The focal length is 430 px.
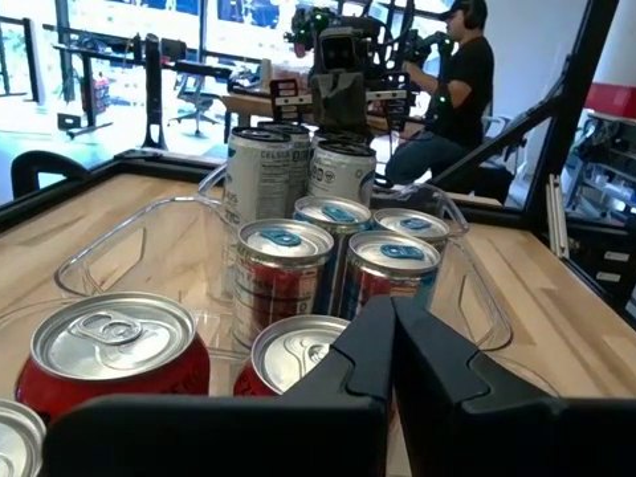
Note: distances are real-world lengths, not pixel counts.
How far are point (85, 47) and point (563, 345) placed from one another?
3941 millimetres

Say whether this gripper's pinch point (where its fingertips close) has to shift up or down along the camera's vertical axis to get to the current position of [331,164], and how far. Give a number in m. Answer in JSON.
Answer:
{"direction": "up", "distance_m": 0.083}

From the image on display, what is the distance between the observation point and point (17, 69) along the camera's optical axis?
3532 millimetres

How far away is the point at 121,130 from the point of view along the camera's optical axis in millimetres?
3380

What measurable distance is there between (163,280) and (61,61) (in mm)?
3874

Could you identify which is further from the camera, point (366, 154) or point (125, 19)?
point (125, 19)

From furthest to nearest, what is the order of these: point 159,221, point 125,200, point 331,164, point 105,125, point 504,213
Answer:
point 105,125, point 504,213, point 125,200, point 159,221, point 331,164

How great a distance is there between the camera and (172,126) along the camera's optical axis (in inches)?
128.21

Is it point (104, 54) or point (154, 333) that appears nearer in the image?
point (154, 333)

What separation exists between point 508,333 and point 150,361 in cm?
30.3

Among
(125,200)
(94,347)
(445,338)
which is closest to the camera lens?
(445,338)

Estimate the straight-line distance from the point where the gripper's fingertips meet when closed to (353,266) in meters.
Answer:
0.133

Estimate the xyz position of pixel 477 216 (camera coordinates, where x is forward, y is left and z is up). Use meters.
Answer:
(0.678, -0.259, 0.035)

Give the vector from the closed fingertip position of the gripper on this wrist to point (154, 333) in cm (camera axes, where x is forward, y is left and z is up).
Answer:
(8.5, 9.0, -2.2)

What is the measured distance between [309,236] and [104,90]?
3.777 meters

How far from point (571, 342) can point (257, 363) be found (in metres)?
0.318

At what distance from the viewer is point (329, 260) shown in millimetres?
258

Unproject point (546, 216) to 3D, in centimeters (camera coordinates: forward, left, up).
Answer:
(67.6, -37.6, 3.6)

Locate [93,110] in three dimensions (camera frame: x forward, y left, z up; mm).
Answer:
(3425, 1718, 982)

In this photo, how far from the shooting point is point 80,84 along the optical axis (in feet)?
11.299

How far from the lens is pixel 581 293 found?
456mm

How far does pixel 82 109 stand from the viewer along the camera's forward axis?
11.622ft

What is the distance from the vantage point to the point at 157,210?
19.22 inches

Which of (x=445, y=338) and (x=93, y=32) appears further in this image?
(x=93, y=32)

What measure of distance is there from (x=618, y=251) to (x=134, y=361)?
0.835 metres

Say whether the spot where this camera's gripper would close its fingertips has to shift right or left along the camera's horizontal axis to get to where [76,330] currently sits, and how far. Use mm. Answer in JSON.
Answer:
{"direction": "left", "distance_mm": 121}

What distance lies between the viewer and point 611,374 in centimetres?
33.5
